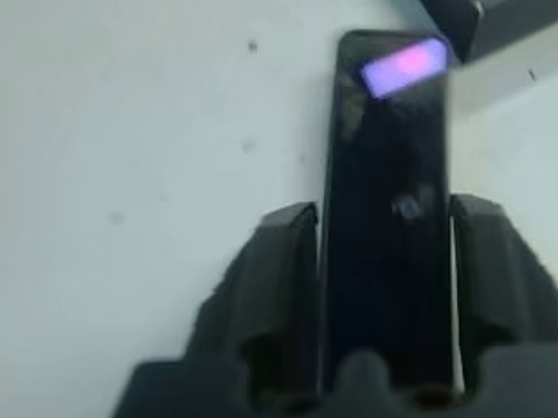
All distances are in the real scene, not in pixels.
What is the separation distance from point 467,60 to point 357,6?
3.5 cm

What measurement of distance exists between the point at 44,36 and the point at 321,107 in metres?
0.078

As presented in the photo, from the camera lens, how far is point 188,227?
0.440 feet

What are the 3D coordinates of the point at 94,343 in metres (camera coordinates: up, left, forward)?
(-0.030, 0.041, 0.129)

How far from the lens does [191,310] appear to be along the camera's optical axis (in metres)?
0.127

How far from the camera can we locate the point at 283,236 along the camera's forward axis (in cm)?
9.8

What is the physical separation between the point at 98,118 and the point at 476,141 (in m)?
0.096

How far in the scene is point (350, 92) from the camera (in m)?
0.119

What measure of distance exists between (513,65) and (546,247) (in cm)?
5.0

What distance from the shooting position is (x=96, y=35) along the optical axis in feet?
0.516

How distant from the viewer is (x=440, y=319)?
0.332 feet

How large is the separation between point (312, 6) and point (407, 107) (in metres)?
0.052

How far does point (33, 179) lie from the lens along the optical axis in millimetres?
145

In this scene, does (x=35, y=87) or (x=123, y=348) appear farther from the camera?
(x=35, y=87)

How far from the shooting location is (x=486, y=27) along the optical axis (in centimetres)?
12.5

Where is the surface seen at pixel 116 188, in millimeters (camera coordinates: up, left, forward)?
(5, 39, 141)

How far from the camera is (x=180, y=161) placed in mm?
140

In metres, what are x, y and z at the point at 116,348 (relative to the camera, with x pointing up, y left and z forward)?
(-0.031, 0.036, 0.127)

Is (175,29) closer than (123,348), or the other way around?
(123,348)

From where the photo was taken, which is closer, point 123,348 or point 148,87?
point 123,348

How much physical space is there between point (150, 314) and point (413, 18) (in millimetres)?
102
